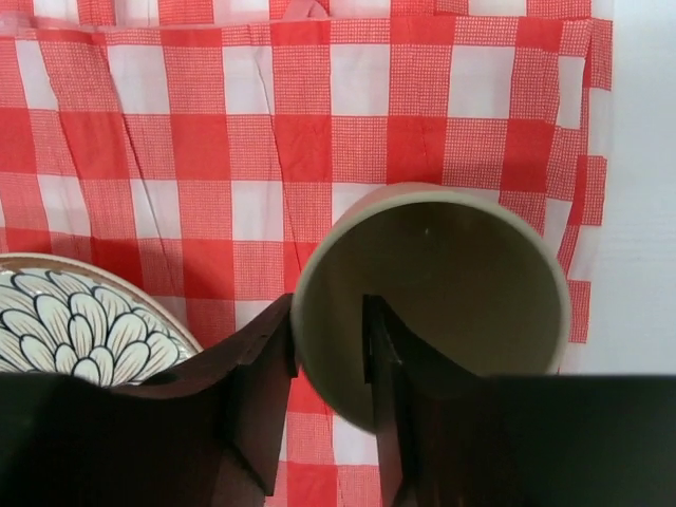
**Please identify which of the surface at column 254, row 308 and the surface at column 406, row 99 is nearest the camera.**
the surface at column 406, row 99

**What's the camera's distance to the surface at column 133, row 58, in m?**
approx. 0.203 meters

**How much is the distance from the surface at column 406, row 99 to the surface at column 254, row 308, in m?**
approx. 0.134 meters

